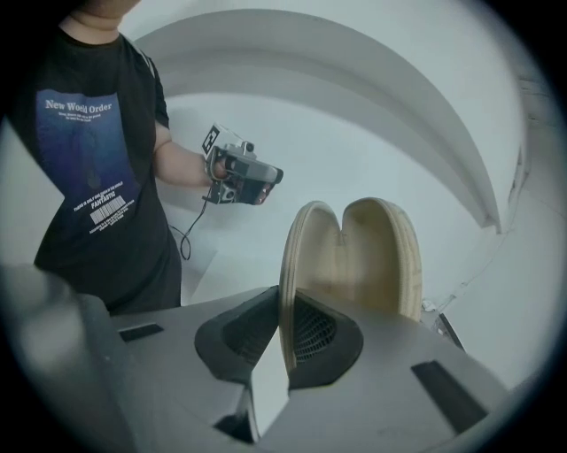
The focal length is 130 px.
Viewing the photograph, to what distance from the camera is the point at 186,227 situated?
47.9 cm

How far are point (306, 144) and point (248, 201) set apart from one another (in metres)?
0.284

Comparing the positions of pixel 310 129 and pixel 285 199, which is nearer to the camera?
pixel 310 129

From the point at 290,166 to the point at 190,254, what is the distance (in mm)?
551

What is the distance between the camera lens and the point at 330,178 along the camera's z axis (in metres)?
0.438

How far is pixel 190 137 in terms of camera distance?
0.355m

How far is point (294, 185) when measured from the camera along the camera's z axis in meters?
0.449

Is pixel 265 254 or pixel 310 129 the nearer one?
pixel 310 129

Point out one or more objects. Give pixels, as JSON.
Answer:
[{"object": "case", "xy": [376, 257]}]

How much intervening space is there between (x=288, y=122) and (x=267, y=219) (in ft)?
1.118

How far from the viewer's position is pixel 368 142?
0.370 meters

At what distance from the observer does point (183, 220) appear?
47.2 centimetres

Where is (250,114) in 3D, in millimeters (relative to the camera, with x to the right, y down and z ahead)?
(-102, -344, 339)

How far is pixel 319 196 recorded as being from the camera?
1.541 ft

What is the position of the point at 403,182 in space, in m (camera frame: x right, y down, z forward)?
(0.500, -0.175, 0.428)

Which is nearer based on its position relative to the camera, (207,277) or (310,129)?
(310,129)

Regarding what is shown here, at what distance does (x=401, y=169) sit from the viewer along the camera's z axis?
0.403 metres

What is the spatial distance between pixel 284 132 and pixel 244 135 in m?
0.127
